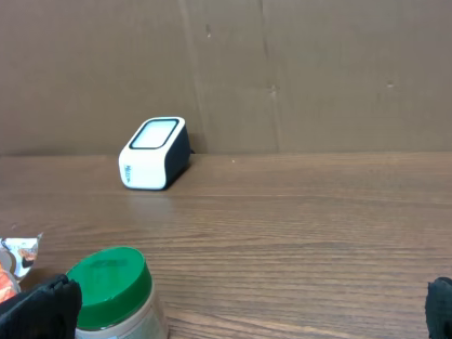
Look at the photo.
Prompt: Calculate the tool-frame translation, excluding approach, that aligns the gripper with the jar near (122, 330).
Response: left 10.3 cm; down 14.9 cm

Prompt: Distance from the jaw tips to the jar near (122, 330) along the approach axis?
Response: 11.3 cm

